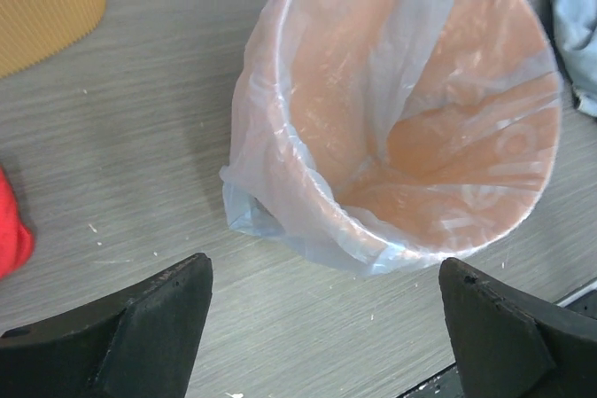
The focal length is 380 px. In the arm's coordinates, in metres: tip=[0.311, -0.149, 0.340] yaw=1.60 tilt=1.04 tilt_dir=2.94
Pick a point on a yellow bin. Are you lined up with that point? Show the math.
Yellow bin: at (11, 31)
Where the gripper would land if lowered vertically: (233, 261)
Offset right in the image ≈ -0.199 m
Offset up in the image ≈ 0.194 m
Image right, in the arm's axes = (cos(yaw), sin(yaw)) = (cos(1.60), sin(1.60)) = (-0.029, 1.000)
Image up, in the arm's axes = (-sin(yaw), cos(yaw)) = (-1.000, -0.029)
Move = offset right × image right + offset up × image up = -0.199 × (-0.029, 1.000) + 0.194 × (-1.000, -0.029) = (-0.188, -0.205) m
Goal = tip + move = (0.311, -0.149) + (-0.188, -0.205) = (0.123, -0.354) m
Distance to move = √((-0.188)² + (-0.205)²) = 0.278 m
Lined up (within 0.02 m)? 0.278 ≥ 0.02, so no
